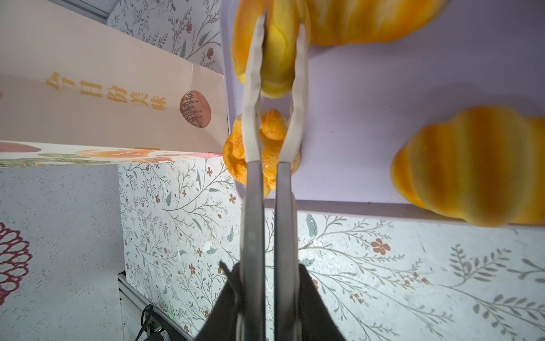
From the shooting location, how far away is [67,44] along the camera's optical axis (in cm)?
15.1

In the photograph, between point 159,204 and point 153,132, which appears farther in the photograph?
point 159,204

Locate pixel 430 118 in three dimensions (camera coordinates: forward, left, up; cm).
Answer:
(14.8, -12.4, 3.5)

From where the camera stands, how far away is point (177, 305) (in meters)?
0.40

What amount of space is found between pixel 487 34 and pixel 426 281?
17.5cm

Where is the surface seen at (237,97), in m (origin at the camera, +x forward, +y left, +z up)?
(0.260, 0.045, 0.088)

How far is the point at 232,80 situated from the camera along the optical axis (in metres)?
0.26

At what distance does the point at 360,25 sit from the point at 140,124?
217 millimetres

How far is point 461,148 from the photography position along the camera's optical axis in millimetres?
107

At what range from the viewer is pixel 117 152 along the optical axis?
0.20 metres

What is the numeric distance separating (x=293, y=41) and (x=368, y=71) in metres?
0.10

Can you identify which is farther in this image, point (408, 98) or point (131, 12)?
point (131, 12)

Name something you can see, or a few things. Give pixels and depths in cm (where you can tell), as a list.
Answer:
- ridged bread [471, 165]: 10.3 cm
- yellow-orange fake bread [277, 58]
- knotted bun [266, 148]

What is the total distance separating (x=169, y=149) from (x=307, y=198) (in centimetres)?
16.2

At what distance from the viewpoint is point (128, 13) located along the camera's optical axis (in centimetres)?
45.0

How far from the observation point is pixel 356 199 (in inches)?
7.17

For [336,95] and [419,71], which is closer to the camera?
[419,71]

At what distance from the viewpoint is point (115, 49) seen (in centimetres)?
17.3
